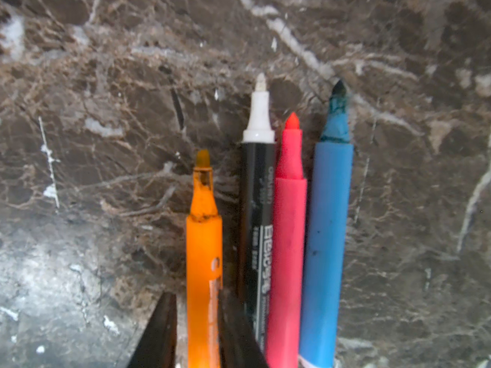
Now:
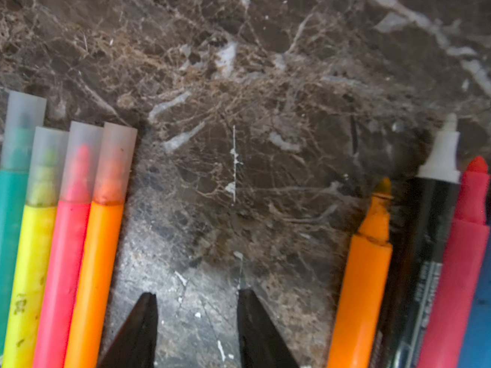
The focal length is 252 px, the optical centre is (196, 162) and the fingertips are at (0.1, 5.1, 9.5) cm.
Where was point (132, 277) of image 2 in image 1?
out of view
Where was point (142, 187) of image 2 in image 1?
out of view
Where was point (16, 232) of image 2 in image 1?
out of view
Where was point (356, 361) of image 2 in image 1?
[211, 346]
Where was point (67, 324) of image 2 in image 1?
out of view
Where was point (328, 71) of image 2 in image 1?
[138, 42]
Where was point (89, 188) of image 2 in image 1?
out of view
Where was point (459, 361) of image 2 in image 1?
[301, 314]
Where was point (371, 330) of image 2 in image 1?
[215, 311]
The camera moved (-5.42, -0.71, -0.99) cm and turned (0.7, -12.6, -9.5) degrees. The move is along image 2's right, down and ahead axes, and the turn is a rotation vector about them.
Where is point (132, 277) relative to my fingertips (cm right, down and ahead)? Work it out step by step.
Same point in image 1: out of view, so can't triangulate
Depth ≈ 13.2 cm
Right of the camera ≈ -3.4 cm
Down from the camera ≈ 5.7 cm
Offset = (right, down, depth) - fingertips = (-3.4, 5.7, 13.2) - (0.1, 5.1, 9.5) = (-3.5, 0.6, 3.7) cm
Between the fingers? no
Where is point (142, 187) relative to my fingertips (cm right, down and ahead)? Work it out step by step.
Same point in image 1: out of view, so can't triangulate
Depth ≈ 12.8 cm
Right of the camera = (x - centre x) × depth / focal length = (142 - 196) × 12.8 / 252 = -2.7 cm
Down from the camera = (y - centre y) × depth / focal length = (187 - 162) × 12.8 / 252 = 1.3 cm
Offset = (right, down, depth) - fingertips = (-2.7, 1.3, 12.8) - (0.1, 5.1, 9.5) = (-2.8, -3.8, 3.3) cm
Between the fingers? no
